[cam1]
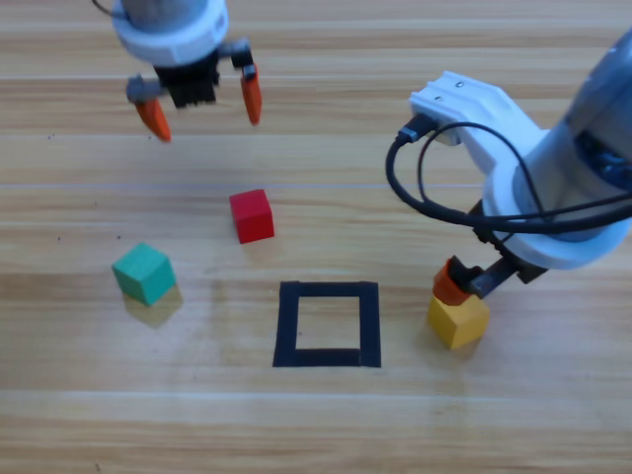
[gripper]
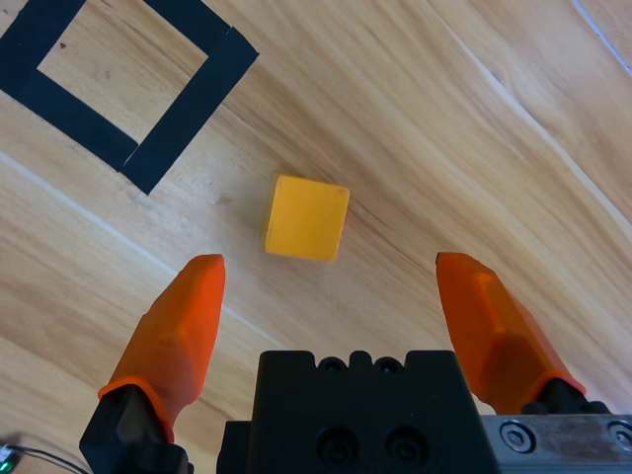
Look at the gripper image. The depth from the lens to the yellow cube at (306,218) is 200 millimeters.
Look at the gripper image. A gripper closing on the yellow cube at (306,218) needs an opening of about 39 millimeters.
